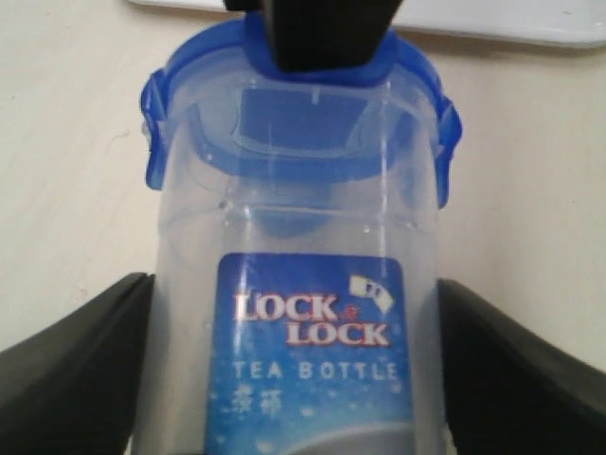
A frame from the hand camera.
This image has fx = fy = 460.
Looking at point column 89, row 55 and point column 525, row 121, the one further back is point column 89, row 55.
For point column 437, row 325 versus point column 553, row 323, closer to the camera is point column 437, row 325.
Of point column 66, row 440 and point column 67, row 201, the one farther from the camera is point column 67, row 201.
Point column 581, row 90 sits 20 centimeters from the camera.
